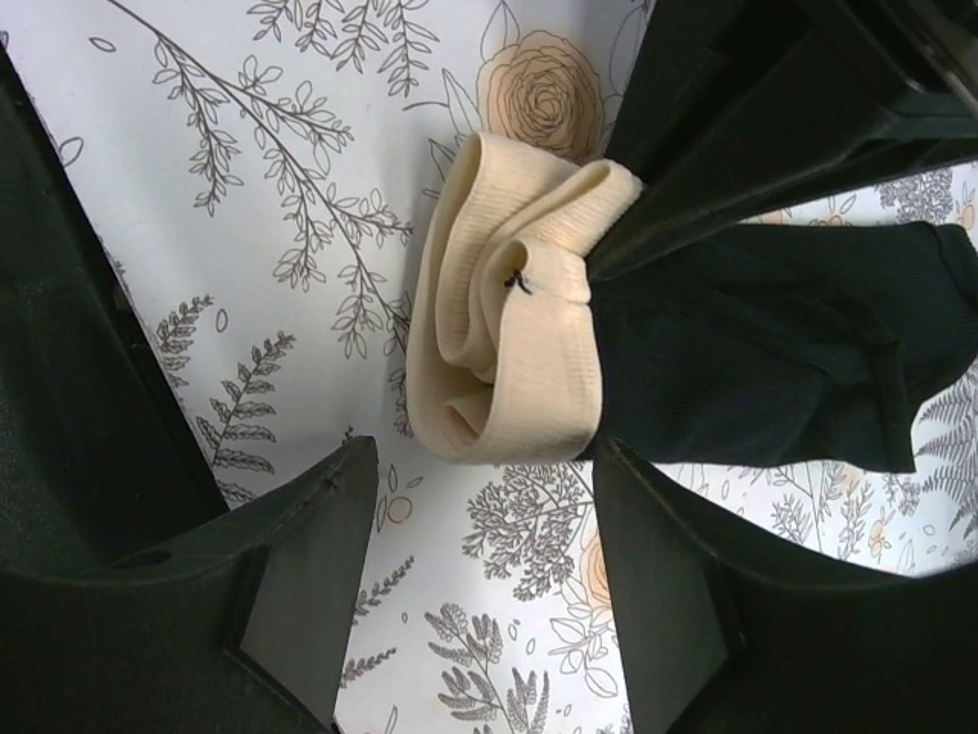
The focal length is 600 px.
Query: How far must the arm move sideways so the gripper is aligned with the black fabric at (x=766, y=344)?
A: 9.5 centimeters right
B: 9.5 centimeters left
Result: A
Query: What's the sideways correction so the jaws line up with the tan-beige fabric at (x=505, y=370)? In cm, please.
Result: 0.5 centimeters right
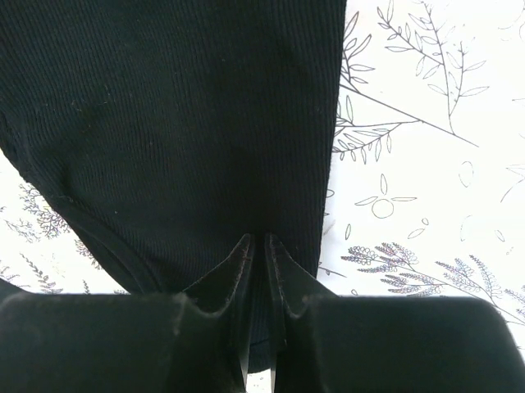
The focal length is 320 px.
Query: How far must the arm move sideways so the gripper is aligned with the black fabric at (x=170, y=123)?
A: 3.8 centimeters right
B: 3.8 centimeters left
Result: B
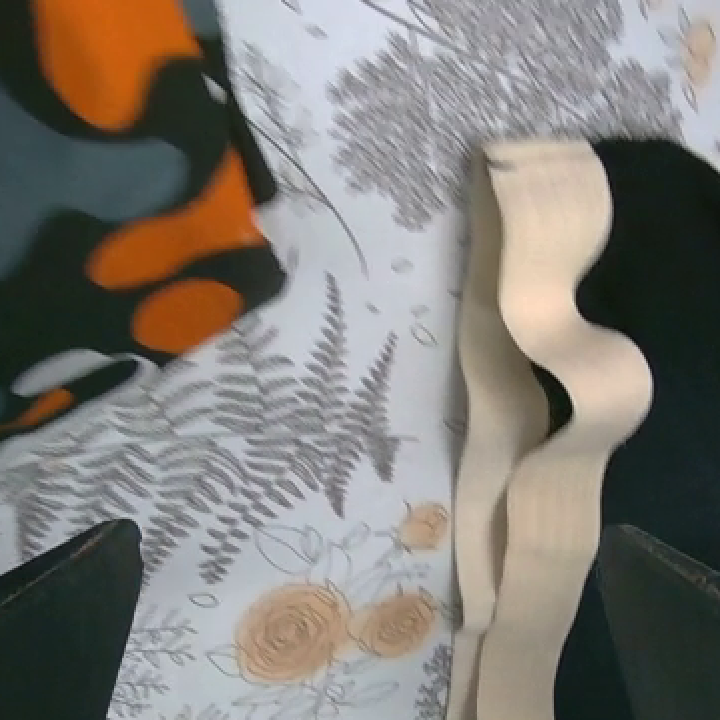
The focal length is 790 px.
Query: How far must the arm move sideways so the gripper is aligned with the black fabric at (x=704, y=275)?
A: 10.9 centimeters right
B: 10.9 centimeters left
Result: A
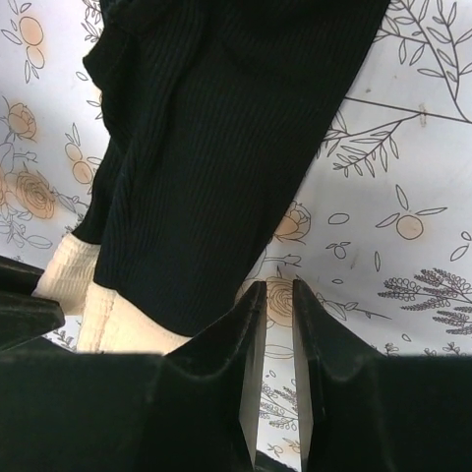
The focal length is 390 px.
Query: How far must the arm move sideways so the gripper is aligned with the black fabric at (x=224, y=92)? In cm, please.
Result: 1.8 centimeters left
